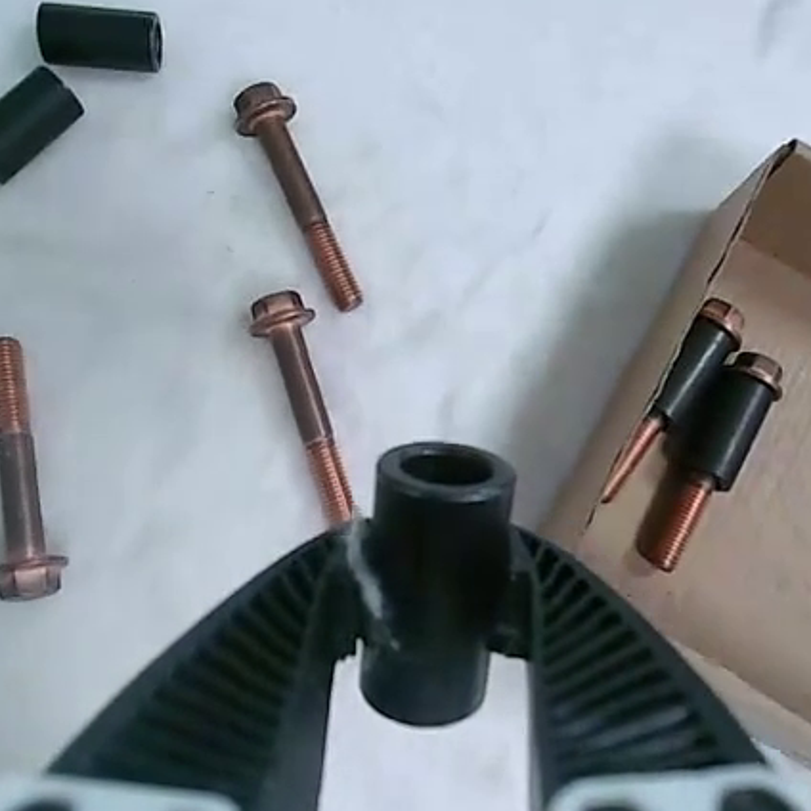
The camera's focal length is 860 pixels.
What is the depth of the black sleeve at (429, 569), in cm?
12.7
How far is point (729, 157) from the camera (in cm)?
31.3
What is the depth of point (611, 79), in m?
0.309
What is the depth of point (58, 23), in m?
0.262
